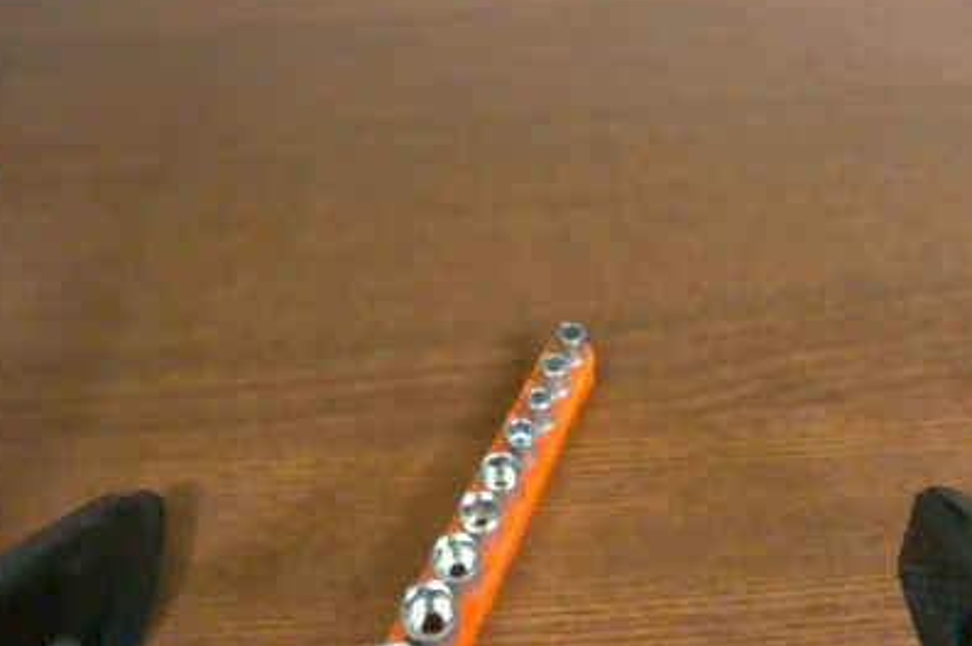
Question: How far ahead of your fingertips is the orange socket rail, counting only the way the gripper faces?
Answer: 0.050 m

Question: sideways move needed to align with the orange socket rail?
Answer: 0.023 m to the left

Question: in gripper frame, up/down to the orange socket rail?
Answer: 0.085 m down

